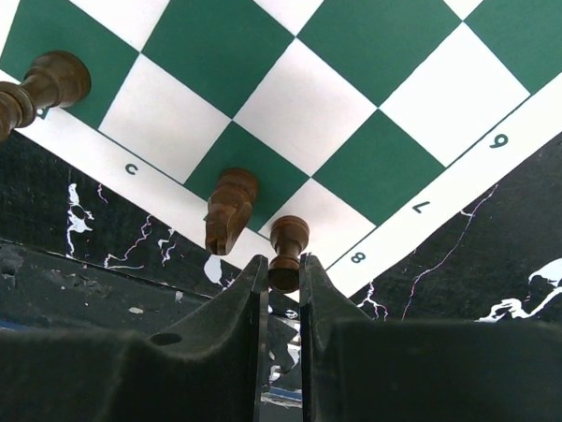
Depth to the spot at pixel [515, 283], please.
Options: 183mm | 115mm
Answer:
183mm
Estimate how far the spot at pixel [437, 44] lies from the spot at pixel [305, 191] in the physical scene.
Options: 141mm | 70mm
Answer:
70mm
What's the distance from my viewpoint to the spot at pixel [437, 44]?
Options: 241mm | 127mm
Answer:
127mm
Can you tell me which is farther away, the spot at pixel [90, 235] or the spot at pixel [78, 145]?
Options: the spot at pixel [78, 145] | the spot at pixel [90, 235]
Answer:
the spot at pixel [90, 235]
What depth does the camera see the spot at pixel [389, 157] at?
Options: 151mm | 69mm | 331mm | 31mm
Answer:
151mm
Estimate the distance from the camera to the spot at pixel [242, 345].
Options: 135mm | 78mm
Answer:
78mm
How far away from the viewer does the spot at pixel [305, 191] sit?
Options: 163mm | 278mm | 96mm | 56mm
Answer:
163mm
